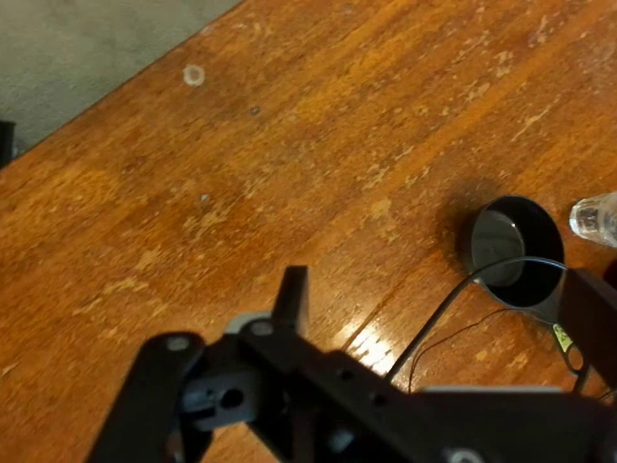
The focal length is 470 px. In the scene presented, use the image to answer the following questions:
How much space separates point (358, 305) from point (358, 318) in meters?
0.01

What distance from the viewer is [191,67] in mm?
344

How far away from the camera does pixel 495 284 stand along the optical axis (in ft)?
1.29

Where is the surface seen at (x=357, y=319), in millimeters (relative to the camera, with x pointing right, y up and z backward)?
(39, -71, -377)

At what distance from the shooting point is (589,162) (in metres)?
0.42

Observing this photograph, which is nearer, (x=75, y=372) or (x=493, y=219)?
(x=75, y=372)

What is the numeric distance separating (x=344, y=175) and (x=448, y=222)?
99mm

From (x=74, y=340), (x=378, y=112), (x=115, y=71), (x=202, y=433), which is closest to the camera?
(x=202, y=433)

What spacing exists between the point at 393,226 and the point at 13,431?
0.30 meters

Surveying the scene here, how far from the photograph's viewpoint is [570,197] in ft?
1.37

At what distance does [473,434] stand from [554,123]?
16.27 inches

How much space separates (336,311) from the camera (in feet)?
1.22

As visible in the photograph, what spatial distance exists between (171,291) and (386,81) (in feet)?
0.76

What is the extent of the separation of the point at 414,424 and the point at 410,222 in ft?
1.04

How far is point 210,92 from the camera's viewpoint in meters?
0.35

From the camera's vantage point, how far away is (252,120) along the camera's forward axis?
354 mm

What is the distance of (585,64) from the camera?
419 mm

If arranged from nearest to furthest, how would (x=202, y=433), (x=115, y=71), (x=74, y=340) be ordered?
(x=202, y=433) < (x=74, y=340) < (x=115, y=71)

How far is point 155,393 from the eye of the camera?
94mm

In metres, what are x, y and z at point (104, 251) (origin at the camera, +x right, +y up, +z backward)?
(-0.140, -0.014, -0.338)

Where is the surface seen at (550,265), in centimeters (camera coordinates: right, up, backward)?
(20.0, -2.8, -37.6)

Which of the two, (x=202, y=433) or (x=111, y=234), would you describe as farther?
(x=111, y=234)

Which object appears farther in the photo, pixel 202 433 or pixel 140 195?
pixel 140 195
